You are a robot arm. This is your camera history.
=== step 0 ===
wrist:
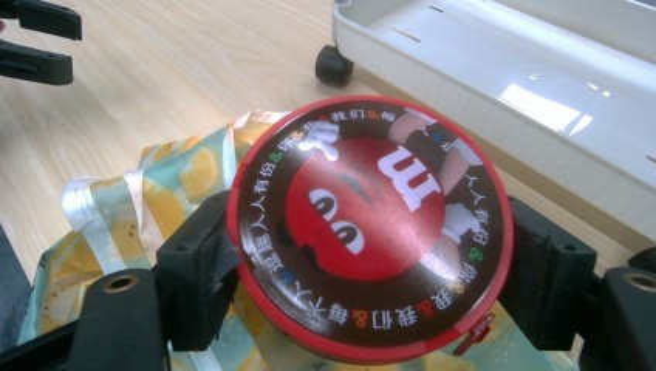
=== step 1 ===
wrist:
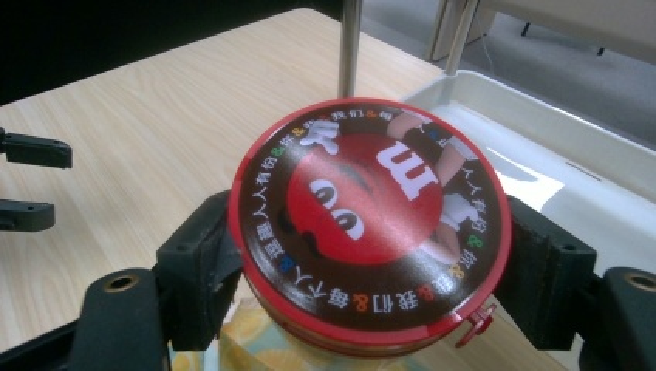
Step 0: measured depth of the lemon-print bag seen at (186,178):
7.3 in
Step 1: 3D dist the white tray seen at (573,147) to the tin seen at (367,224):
13.4 in
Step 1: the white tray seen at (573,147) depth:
12.7 in
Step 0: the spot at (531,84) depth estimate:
11.9 in
